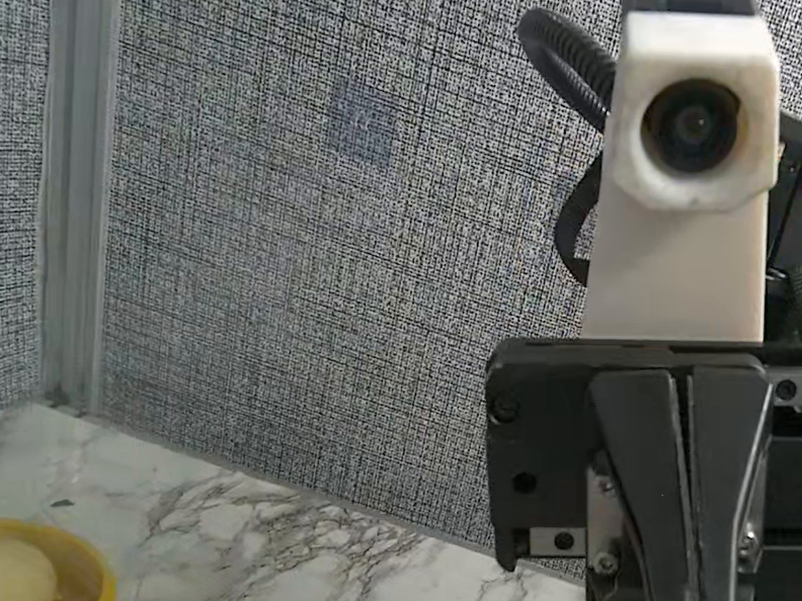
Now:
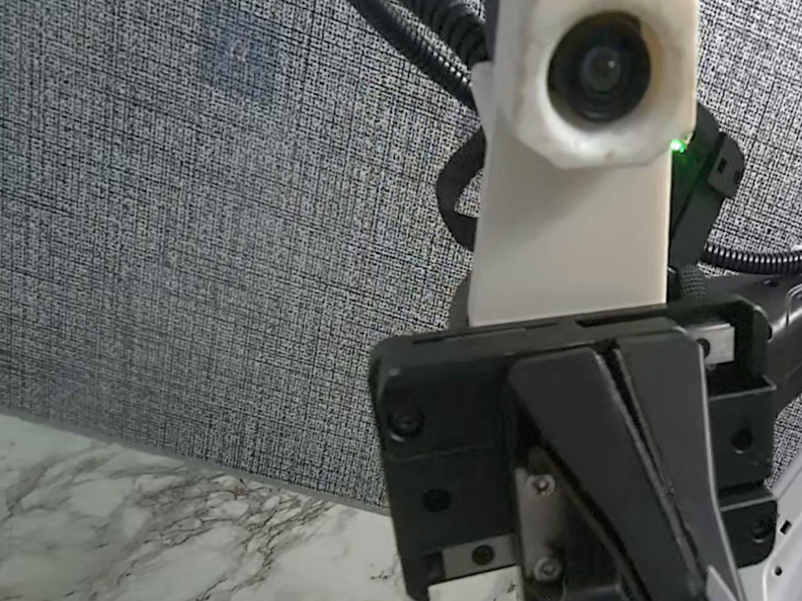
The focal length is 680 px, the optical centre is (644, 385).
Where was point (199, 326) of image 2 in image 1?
[314, 366]
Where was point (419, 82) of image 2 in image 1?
[520, 144]
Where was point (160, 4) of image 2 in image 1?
[298, 81]
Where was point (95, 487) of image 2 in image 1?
[221, 511]
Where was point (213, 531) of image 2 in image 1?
[319, 558]
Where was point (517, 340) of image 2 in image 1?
moved
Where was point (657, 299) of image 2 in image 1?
moved
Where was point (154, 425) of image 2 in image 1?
[270, 455]
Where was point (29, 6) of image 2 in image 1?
[190, 86]
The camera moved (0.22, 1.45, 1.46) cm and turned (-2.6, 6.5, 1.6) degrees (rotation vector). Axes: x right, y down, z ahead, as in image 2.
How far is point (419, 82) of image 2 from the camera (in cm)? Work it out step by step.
Same point in image 1: (520, 144)
Lens distortion: small, but non-square pixels can throw off triangulation
Estimated depth: about 61.1 cm
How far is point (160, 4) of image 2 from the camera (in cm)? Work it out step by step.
Same point in image 1: (298, 81)
Lens distortion: small, but non-square pixels can throw off triangulation
Estimated depth: about 57.6 cm
